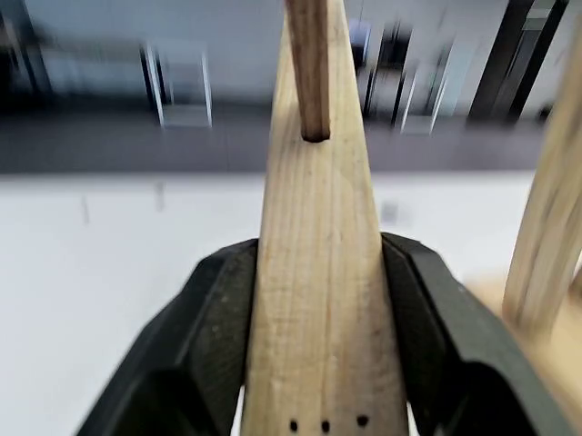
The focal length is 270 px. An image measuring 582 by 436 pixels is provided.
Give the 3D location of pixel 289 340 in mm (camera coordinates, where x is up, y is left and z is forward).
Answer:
(-29, 3, 75)

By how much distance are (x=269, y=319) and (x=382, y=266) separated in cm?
3.7

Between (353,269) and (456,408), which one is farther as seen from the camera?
(353,269)

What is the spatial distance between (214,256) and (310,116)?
0.198 ft

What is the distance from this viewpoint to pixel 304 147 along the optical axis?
0.344ft

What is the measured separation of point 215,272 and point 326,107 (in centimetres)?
6.9

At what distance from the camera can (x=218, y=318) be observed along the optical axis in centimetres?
6.3

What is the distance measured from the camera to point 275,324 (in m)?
0.077

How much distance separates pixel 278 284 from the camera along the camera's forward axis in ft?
0.269

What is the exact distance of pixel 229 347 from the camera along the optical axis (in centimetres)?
6.8

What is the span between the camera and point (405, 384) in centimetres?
6.9

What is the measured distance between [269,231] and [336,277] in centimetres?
2.7

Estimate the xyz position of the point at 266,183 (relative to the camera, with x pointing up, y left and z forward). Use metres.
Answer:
(0.018, 0.012, 0.101)

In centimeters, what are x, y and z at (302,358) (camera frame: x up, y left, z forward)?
(-3.3, -0.1, 7.2)

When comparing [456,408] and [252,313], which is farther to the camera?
[252,313]

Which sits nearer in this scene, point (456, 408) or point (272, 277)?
point (456, 408)

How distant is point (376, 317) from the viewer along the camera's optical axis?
76 millimetres

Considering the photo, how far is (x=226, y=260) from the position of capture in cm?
7.1

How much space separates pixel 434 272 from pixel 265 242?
1.95 inches

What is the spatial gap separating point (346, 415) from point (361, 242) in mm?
47

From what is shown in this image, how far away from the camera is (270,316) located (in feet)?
0.256
